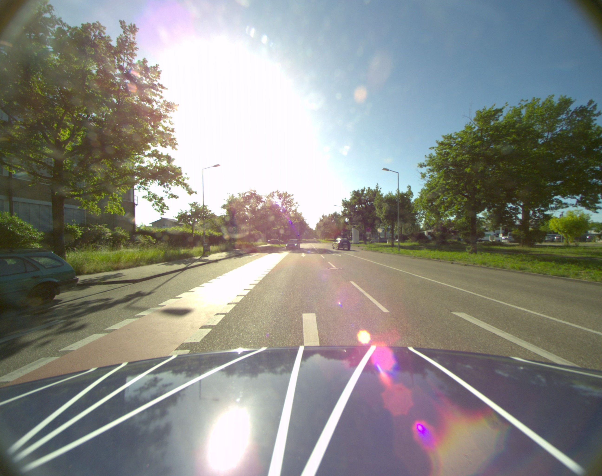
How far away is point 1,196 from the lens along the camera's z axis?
1419 cm

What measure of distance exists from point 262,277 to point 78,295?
601 cm

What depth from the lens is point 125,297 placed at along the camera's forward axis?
22.2ft

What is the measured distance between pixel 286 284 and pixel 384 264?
800cm

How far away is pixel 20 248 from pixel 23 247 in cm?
12

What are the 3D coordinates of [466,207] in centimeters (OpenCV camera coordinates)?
(1058, -209, 1364)

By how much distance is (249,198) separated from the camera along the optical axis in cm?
4404

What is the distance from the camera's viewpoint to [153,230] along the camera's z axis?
81.7 ft

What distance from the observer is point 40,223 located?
53.4 feet

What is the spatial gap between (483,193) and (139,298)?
16212 millimetres

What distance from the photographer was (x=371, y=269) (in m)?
11.3

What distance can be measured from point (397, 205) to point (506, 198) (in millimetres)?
14021

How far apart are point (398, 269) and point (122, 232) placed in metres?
28.2

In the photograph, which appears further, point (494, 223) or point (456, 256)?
point (456, 256)

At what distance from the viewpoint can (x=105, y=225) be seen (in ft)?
61.2

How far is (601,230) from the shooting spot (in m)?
14.8

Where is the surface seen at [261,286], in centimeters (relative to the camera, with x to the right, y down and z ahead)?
(-145, 164, 757)

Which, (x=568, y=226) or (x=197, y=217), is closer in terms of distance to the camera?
(x=197, y=217)

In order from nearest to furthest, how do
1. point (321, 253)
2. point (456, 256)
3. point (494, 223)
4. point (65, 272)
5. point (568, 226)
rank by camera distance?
point (65, 272)
point (494, 223)
point (456, 256)
point (321, 253)
point (568, 226)

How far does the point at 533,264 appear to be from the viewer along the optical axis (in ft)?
34.8

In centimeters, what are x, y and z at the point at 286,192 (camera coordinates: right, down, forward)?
(-311, -929, 4099)

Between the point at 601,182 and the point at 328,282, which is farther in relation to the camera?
the point at 601,182

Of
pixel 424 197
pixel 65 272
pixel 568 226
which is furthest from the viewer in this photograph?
pixel 568 226
